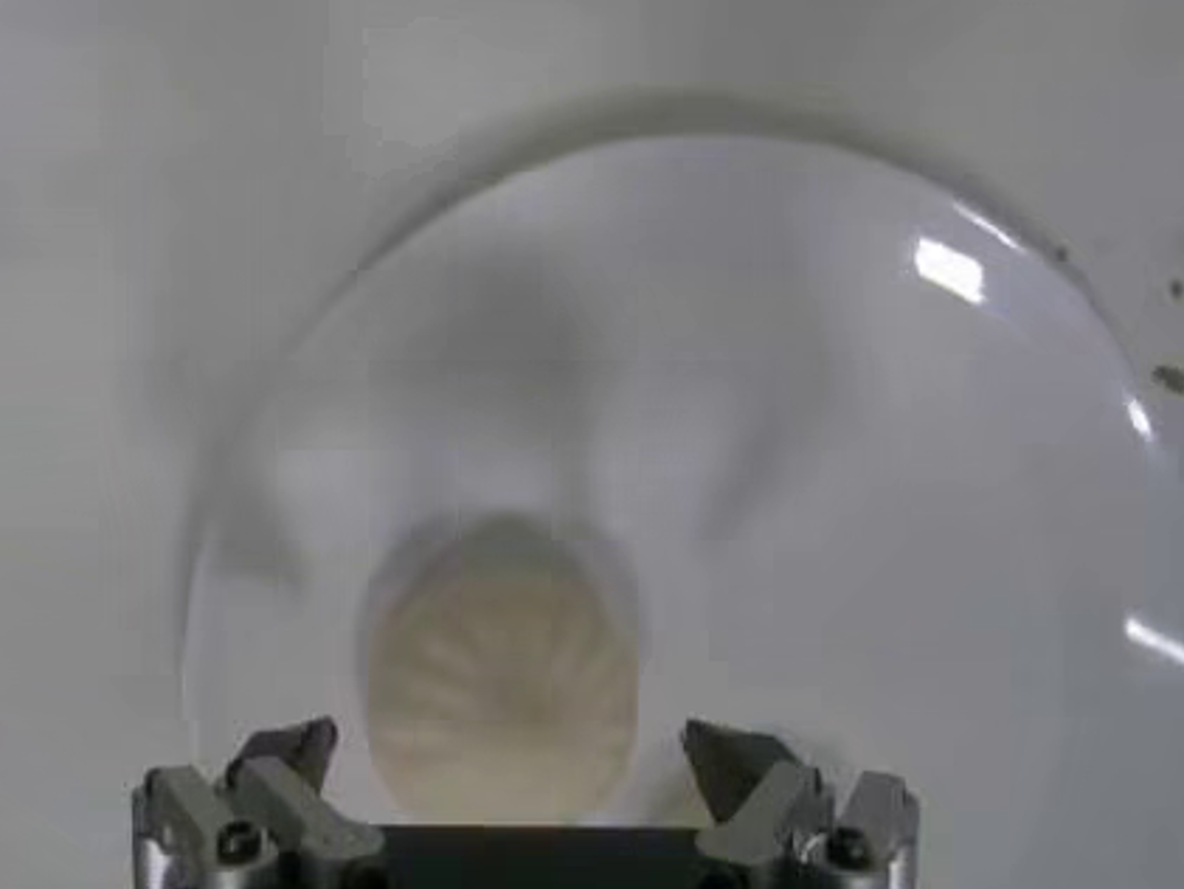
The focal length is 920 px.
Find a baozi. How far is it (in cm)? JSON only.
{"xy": [502, 668], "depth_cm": 25.5}
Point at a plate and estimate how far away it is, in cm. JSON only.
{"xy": [909, 504], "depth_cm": 29.6}
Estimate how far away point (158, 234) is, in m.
0.275
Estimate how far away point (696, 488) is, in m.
0.290
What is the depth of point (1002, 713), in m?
0.303
